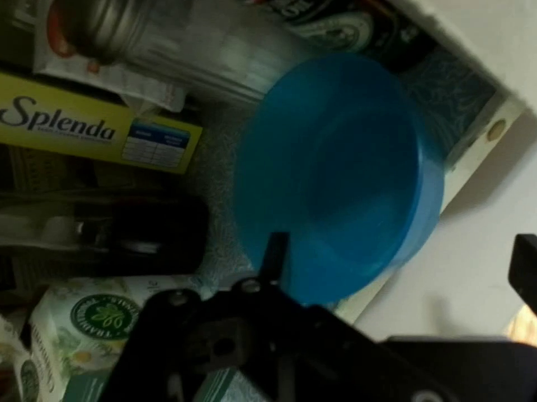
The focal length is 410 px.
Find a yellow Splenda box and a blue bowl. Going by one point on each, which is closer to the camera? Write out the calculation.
Yellow Splenda box: pixel (23, 113), depth ≈ 27.2 cm
Blue bowl: pixel (338, 177), depth ≈ 23.3 cm
Comparison: 23.3 < 27.2
Closer: blue bowl
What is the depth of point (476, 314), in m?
0.28
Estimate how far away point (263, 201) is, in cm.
23.8
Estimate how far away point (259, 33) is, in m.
0.21
